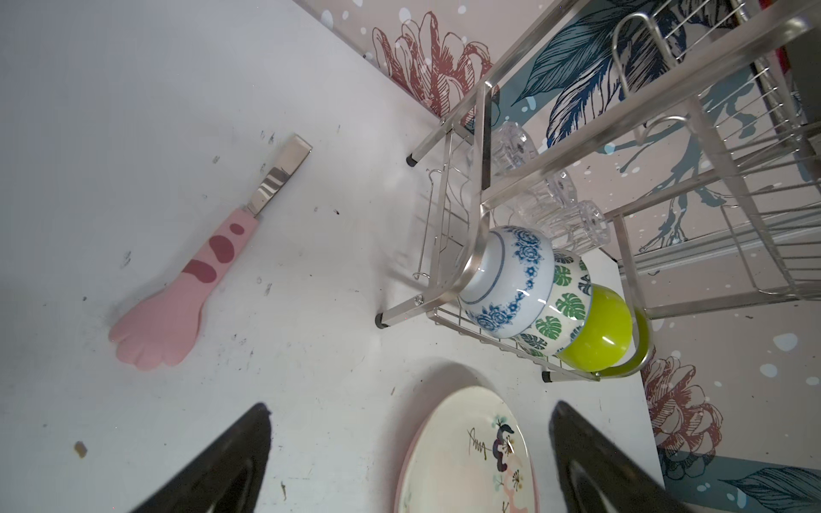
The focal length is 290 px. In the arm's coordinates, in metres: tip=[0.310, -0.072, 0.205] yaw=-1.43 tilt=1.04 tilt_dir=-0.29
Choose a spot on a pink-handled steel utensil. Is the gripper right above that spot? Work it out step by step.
Pink-handled steel utensil: pixel (155, 332)
Where the gripper would land: (267, 404)
Gap right in the image ≈ -0.083 m
Gap up in the image ≈ 0.043 m
Image right, in the arm's axes = (cos(yaw), sin(yaw)) = (cos(-1.43), sin(-1.43)) = (0.140, -0.990)
Image up, in the arm's axes = (-sin(yaw), cos(yaw)) = (0.990, 0.140)
Move = gap right * image right + gap up * image up = -0.083 * (0.140, -0.990) + 0.043 * (0.990, 0.140) = (0.031, 0.088) m
New position = tip + move = (0.310, -0.072) + (0.031, 0.088) = (0.341, 0.016) m
Distance to move = sqrt(0.031^2 + 0.088^2) = 0.093 m
Lined up (within 0.02 m)? 0.093 >= 0.02, so no
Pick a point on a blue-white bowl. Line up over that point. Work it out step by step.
Blue-white bowl: pixel (503, 300)
Where the gripper would land: (267, 404)
Gap right in the image ≈ 0.162 m
Gap up in the image ≈ 0.079 m
Image right, in the arm's axes = (cos(yaw), sin(yaw)) = (cos(-1.43), sin(-1.43)) = (0.140, -0.990)
Image up, in the arm's axes = (-sin(yaw), cos(yaw)) = (0.990, 0.140)
Move = gap right * image right + gap up * image up = 0.162 * (0.140, -0.990) + 0.079 * (0.990, 0.140) = (0.101, -0.149) m
New position = tip + move = (0.310, -0.072) + (0.101, -0.149) = (0.411, -0.221) m
Distance to move = sqrt(0.101^2 + (-0.149)^2) = 0.180 m
Lined up to begin with (within 0.02 m)? 0.180 >= 0.02, so no
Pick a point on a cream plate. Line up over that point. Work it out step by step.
Cream plate: pixel (466, 471)
Where the gripper would land: (267, 404)
Gap right in the image ≈ 0.214 m
Gap up in the image ≈ -0.066 m
Image right, in the arm's axes = (cos(yaw), sin(yaw)) = (cos(-1.43), sin(-1.43)) = (0.140, -0.990)
Image up, in the arm's axes = (-sin(yaw), cos(yaw)) = (0.990, 0.140)
Move = gap right * image right + gap up * image up = 0.214 * (0.140, -0.990) + (-0.066) * (0.990, 0.140) = (-0.035, -0.221) m
New position = tip + move = (0.310, -0.072) + (-0.035, -0.221) = (0.275, -0.293) m
Distance to move = sqrt((-0.035)^2 + (-0.221)^2) = 0.224 m
Lined up to begin with (within 0.02 m)? 0.224 >= 0.02, so no
